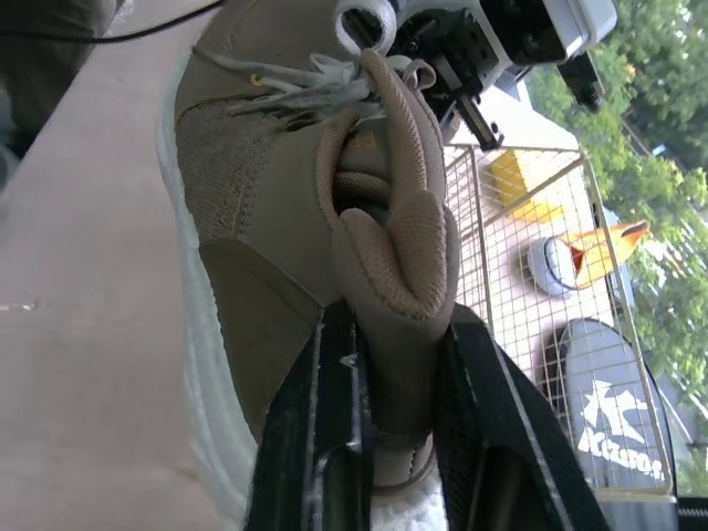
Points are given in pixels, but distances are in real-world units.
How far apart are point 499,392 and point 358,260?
0.031m

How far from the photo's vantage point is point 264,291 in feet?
0.347

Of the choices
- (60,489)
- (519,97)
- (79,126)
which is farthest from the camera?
(519,97)

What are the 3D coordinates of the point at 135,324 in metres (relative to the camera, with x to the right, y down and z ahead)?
(-0.171, 0.045, 0.335)

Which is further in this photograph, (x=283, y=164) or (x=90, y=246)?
(x=90, y=246)

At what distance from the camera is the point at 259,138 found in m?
0.132

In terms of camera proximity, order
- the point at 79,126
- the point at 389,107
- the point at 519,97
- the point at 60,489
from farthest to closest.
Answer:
the point at 519,97
the point at 79,126
the point at 60,489
the point at 389,107

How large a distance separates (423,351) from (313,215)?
45mm

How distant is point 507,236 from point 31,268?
1.741ft

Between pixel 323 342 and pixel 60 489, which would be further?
pixel 60 489

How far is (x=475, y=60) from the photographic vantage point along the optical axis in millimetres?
218

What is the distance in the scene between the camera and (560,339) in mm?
542

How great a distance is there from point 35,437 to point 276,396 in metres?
0.309

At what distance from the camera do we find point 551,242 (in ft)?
1.969

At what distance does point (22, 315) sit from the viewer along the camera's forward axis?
303 millimetres

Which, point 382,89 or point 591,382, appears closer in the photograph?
point 382,89

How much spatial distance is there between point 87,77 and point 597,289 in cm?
66.1

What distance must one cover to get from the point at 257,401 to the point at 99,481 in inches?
10.28

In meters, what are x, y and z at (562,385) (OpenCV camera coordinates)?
(0.238, 0.135, 0.487)

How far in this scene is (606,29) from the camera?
0.189 m

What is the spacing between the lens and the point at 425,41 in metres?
0.218

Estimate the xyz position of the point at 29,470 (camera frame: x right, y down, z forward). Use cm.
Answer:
(-20.8, 13.0, 27.2)

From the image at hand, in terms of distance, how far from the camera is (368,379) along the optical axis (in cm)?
7.4
